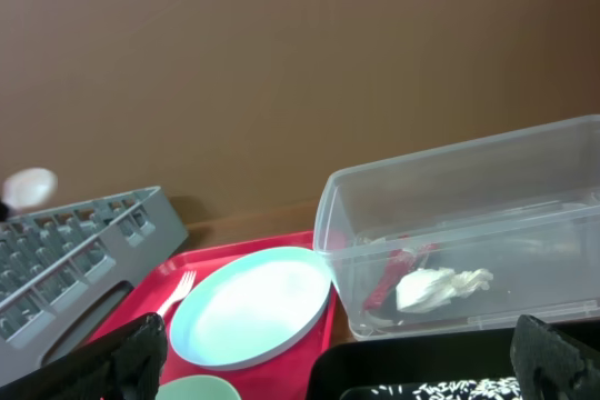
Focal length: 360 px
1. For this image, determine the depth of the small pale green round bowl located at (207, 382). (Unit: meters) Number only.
0.270
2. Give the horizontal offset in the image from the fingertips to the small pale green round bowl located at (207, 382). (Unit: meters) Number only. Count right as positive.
-0.100
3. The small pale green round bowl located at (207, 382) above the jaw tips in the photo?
no
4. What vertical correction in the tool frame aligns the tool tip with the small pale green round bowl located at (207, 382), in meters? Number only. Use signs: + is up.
-0.167
